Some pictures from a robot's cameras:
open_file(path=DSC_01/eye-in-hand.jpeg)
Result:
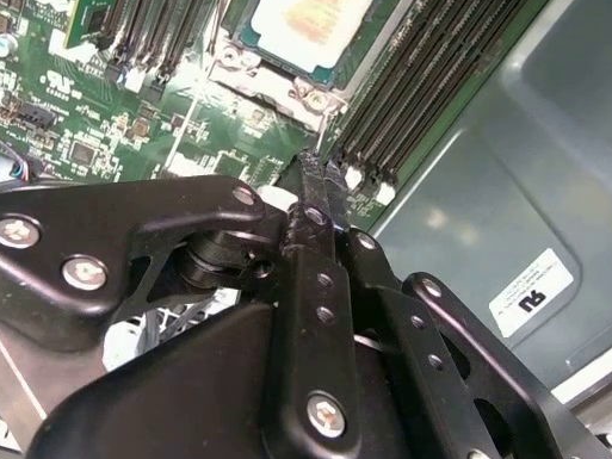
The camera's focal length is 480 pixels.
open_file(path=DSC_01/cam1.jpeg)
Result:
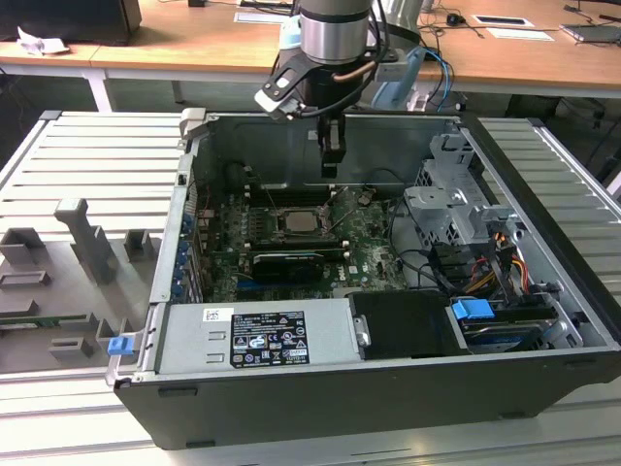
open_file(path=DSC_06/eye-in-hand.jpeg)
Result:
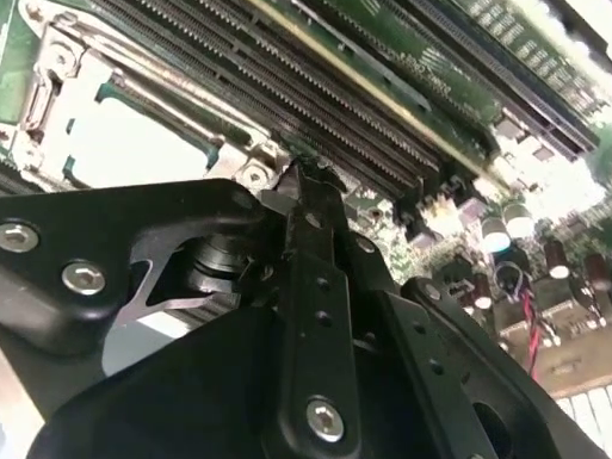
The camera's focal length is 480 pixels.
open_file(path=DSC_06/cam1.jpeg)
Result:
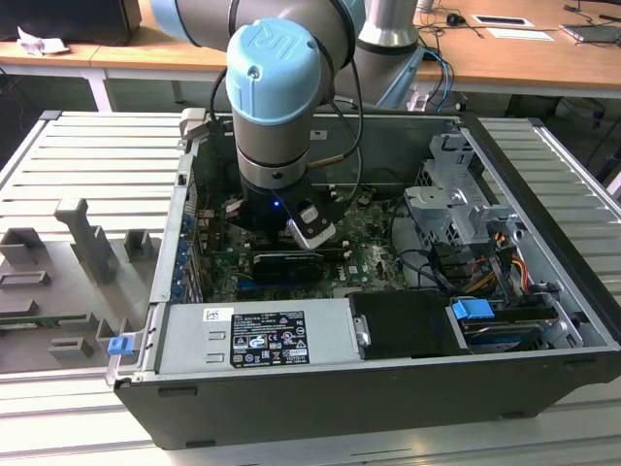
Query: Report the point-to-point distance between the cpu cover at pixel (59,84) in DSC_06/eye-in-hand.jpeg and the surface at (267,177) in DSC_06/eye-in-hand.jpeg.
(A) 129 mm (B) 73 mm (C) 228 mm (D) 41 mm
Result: B
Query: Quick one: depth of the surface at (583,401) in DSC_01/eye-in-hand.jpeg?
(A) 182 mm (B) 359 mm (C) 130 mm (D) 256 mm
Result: C
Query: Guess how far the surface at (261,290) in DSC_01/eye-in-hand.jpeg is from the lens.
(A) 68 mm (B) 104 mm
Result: B
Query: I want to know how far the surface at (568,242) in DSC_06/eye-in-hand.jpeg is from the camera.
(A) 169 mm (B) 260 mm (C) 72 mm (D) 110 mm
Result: A
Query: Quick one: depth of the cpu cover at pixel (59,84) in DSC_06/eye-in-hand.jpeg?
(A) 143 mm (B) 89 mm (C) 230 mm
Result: A
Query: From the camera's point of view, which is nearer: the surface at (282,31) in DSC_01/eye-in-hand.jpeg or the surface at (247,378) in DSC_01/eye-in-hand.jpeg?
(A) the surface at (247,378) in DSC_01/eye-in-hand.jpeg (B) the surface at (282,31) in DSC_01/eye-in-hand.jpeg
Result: A
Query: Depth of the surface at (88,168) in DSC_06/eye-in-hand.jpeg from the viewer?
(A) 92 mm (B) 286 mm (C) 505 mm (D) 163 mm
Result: D
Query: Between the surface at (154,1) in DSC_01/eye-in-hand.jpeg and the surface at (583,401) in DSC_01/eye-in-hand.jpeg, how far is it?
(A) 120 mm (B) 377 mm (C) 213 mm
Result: C
